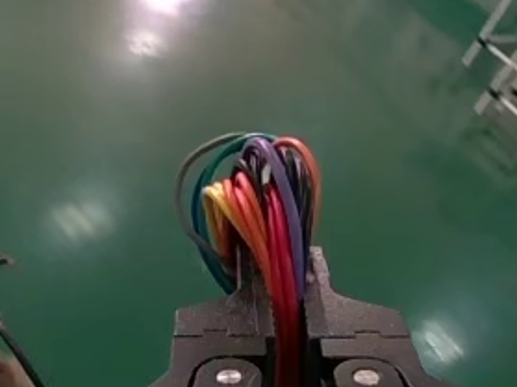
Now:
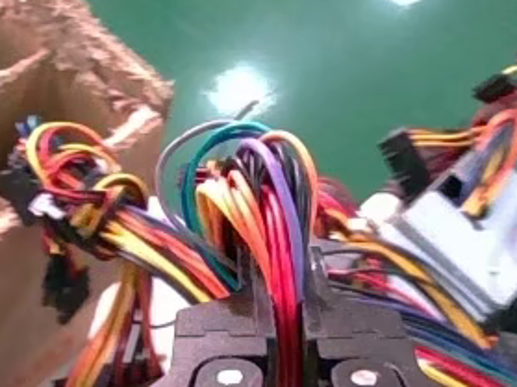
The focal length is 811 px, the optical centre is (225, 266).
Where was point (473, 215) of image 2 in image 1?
out of view
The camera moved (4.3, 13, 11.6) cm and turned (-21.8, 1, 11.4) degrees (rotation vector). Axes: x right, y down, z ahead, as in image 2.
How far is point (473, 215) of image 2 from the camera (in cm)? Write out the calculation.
In image 1: out of view, so can't triangulate
Depth by eye ≈ 39.2 cm
